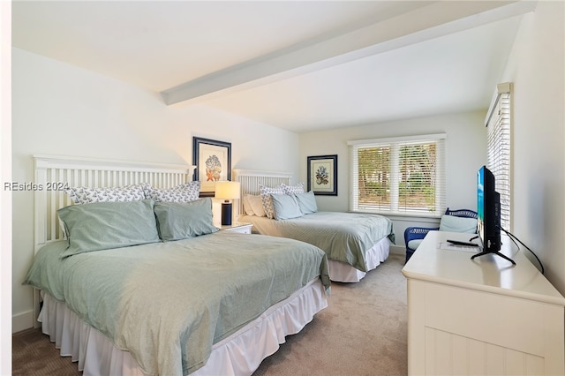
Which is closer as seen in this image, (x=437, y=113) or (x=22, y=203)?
(x=22, y=203)

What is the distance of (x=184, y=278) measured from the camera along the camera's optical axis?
147cm

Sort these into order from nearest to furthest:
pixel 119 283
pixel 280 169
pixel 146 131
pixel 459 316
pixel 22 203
pixel 459 316
pixel 119 283
pixel 22 203
pixel 146 131
pixel 280 169

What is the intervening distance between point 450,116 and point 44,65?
203 inches

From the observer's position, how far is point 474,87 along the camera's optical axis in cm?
312

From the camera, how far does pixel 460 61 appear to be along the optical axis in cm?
244

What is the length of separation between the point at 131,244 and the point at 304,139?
4.27 metres

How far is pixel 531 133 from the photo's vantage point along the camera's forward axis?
1590 millimetres

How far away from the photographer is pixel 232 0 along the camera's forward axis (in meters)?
1.64

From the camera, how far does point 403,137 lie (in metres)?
4.59

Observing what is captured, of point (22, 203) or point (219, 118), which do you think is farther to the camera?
point (219, 118)

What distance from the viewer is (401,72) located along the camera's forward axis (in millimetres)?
2668

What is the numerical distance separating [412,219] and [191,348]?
168 inches

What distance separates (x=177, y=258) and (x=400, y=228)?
3.98m

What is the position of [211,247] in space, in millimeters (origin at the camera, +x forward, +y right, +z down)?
(2170, -572, 480)

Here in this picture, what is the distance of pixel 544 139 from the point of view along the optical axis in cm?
136

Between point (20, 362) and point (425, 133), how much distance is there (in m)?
5.34

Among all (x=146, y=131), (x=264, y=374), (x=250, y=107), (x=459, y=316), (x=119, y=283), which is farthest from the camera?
(x=250, y=107)

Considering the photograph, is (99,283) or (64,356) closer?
(99,283)

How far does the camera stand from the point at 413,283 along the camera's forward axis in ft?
3.77

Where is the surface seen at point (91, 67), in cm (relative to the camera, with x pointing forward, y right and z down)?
(258, -183, -115)

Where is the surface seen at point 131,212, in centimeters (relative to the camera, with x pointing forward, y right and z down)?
(229, -129, 21)

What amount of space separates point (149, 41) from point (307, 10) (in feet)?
4.17
